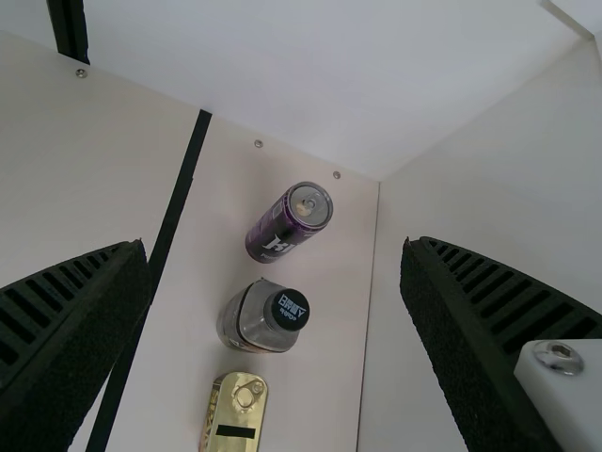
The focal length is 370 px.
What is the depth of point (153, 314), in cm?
43.5
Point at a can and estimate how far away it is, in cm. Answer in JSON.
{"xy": [287, 224], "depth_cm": 39.5}
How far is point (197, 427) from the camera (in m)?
0.415
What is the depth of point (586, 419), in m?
0.052
